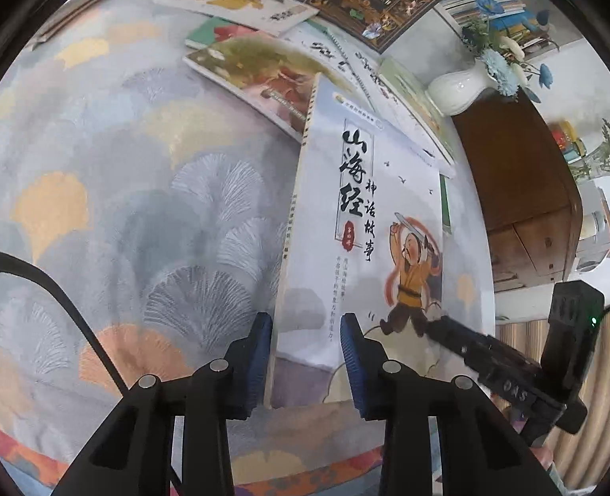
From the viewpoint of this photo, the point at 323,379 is 12.4 centimetres away.
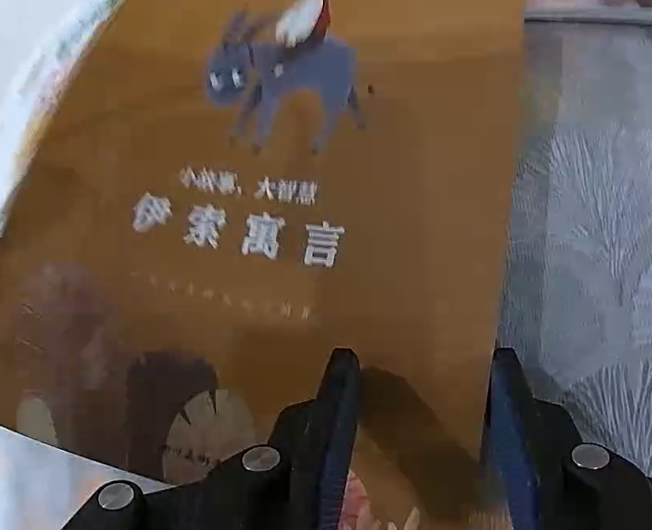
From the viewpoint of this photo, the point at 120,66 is 16.7 centimetres away.
